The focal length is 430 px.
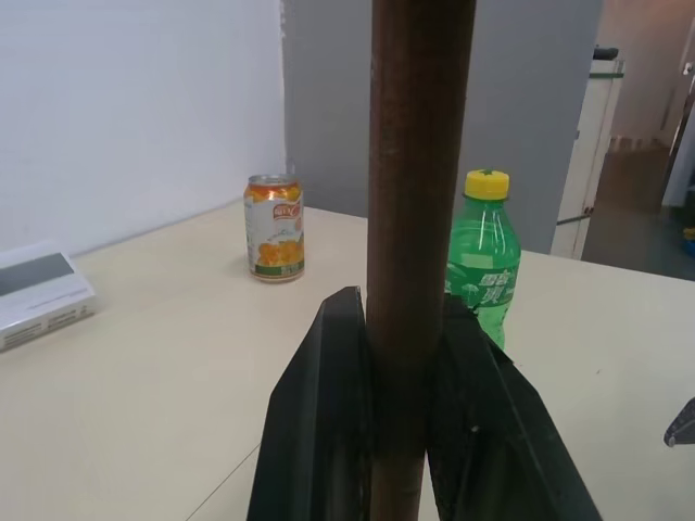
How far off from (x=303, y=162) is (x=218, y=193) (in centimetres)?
18.6

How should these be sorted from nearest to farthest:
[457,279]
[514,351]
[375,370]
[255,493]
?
[255,493], [375,370], [457,279], [514,351]

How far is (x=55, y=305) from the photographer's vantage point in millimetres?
369

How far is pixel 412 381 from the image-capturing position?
7.1 cm

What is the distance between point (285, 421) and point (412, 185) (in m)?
0.038

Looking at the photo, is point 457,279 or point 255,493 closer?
point 255,493

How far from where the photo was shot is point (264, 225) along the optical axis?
44.7cm

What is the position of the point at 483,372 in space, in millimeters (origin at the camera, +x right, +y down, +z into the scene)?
(21, 17, 66)

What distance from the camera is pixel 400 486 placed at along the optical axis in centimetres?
8.3

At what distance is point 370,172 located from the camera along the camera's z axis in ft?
0.210

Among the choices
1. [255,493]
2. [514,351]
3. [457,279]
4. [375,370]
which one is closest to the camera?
[255,493]

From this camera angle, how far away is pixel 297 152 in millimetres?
811

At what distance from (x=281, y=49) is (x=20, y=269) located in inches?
22.28

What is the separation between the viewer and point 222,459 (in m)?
0.260

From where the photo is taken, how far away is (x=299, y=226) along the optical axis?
1.531 ft

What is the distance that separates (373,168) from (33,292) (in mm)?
412

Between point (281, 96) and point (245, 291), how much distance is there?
0.462 metres

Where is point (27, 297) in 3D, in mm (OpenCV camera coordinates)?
(-274, 30, 362)

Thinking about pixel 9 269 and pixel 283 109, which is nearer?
pixel 9 269

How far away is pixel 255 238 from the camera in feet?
1.494

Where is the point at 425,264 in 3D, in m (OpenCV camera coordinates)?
(0.011, 0.000, 0.064)

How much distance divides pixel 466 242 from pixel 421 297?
229 millimetres

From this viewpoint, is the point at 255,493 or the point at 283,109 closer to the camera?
the point at 255,493
